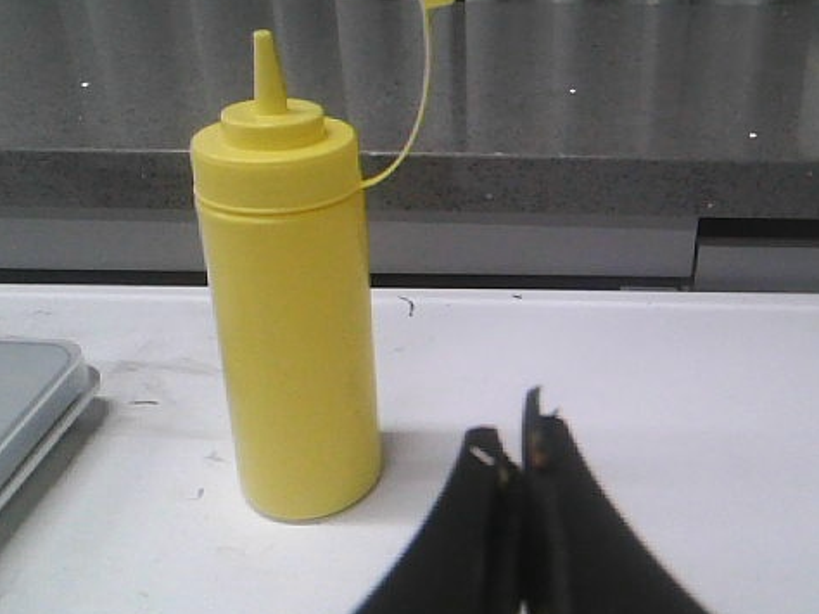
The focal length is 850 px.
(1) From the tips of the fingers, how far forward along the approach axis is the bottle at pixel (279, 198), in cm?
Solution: around 19.2 centimeters
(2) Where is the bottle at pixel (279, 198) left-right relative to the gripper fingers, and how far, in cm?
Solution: left 8.4 centimeters
